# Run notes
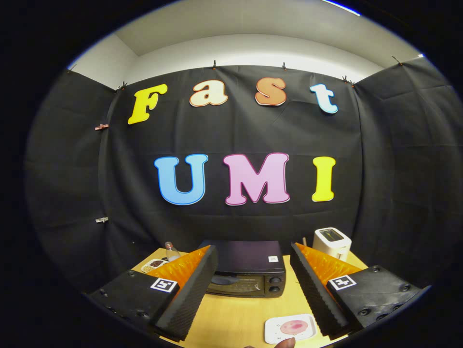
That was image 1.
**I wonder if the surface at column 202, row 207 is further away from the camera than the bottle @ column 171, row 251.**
Yes

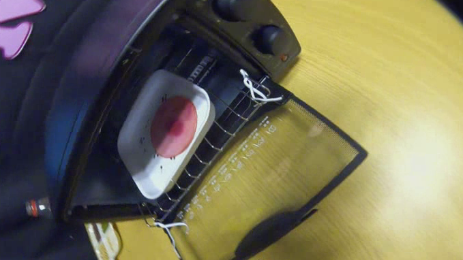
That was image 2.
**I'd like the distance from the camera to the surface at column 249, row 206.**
10.1 inches

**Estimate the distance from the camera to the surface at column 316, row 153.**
9.4 inches

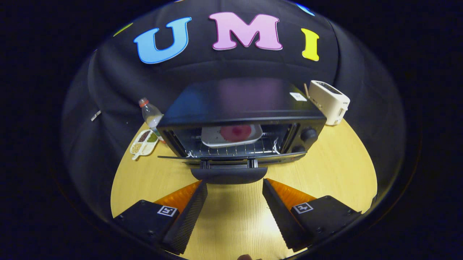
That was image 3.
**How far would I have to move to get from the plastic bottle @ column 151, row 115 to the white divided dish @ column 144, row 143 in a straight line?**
8.0 inches

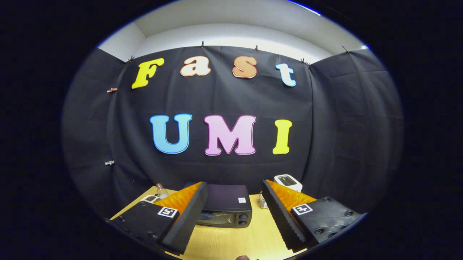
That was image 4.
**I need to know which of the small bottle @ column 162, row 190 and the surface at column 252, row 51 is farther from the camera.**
The surface at column 252, row 51

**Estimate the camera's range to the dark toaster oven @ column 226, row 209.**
14.0 inches

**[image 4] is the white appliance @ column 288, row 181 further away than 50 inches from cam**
No

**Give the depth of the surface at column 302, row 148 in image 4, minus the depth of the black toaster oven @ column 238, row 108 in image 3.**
26.5 inches

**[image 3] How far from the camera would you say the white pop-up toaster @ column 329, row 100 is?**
13.9 inches

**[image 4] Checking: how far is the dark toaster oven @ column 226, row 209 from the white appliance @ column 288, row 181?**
17.4 inches

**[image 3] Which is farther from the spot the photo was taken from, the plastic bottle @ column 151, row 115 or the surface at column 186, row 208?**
The plastic bottle @ column 151, row 115

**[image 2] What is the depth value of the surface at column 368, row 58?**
9.2 inches

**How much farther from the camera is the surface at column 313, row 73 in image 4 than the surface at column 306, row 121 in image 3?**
25.2 inches

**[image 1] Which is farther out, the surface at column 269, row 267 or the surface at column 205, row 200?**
The surface at column 205, row 200

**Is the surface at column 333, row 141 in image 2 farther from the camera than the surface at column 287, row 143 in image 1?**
No

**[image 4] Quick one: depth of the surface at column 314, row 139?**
34.0 inches

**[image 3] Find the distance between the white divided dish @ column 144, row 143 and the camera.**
15.4 inches

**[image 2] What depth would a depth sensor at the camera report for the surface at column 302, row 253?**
8.1 inches

